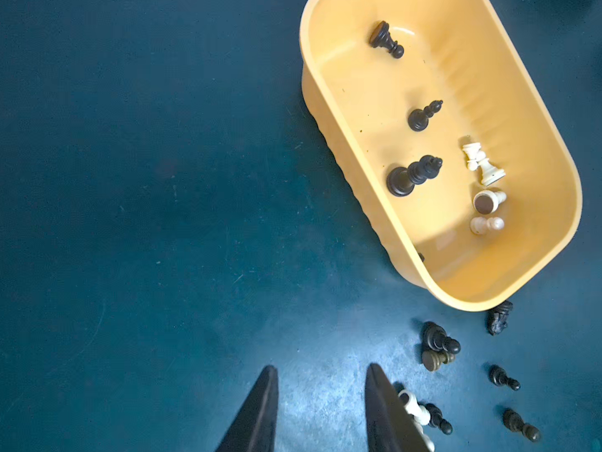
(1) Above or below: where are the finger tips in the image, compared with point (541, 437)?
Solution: above
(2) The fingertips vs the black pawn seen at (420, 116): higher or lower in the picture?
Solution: lower
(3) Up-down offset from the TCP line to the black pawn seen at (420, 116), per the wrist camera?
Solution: 5.8 cm up
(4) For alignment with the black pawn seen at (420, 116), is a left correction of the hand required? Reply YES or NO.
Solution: NO
